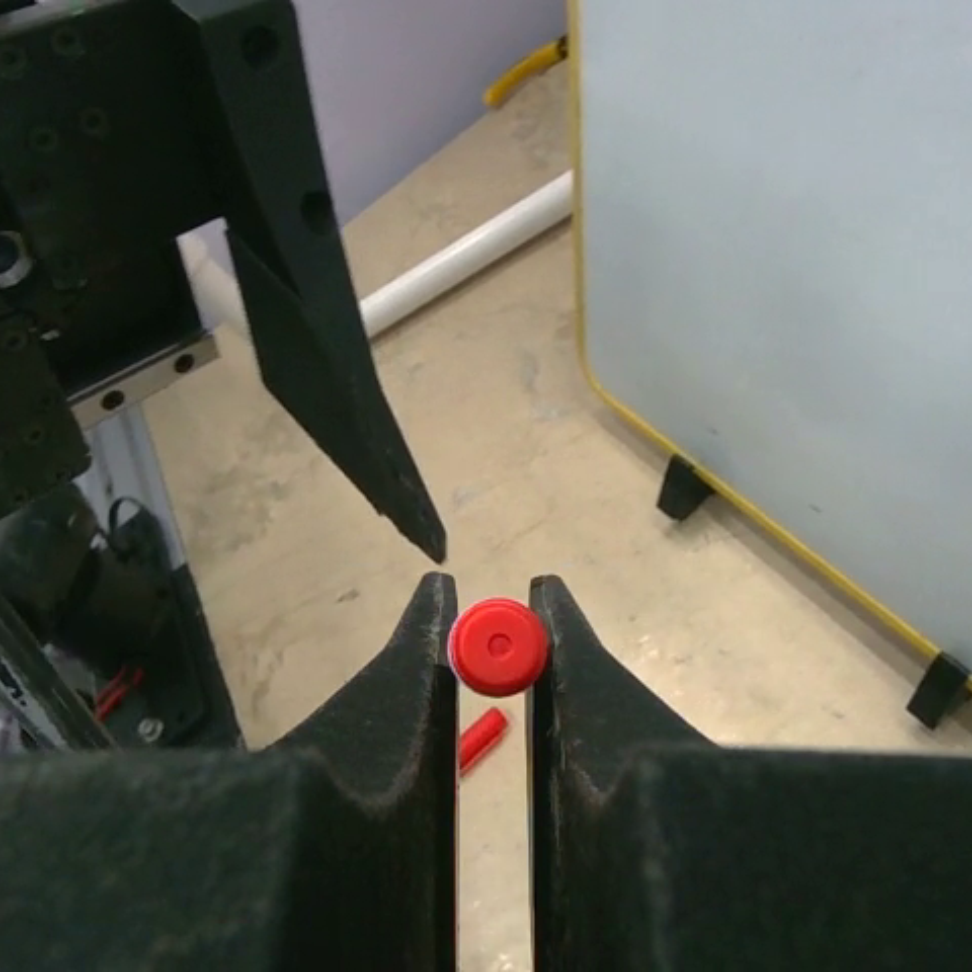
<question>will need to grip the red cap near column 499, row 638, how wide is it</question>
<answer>Around 1.2 centimetres, I'd say.</answer>
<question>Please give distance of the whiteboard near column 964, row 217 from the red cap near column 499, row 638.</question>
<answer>My estimate is 22.4 centimetres.</answer>
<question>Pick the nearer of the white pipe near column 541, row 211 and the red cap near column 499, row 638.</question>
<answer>The nearer one is the red cap.</answer>
